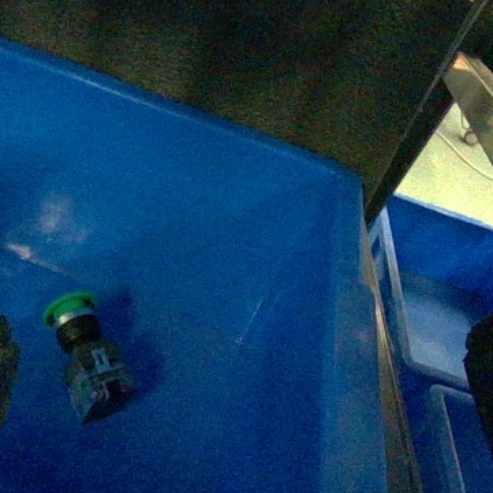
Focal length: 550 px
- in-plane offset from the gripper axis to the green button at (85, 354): 8.1 cm left; 18.7 cm down
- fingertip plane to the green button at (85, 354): 18.0 cm
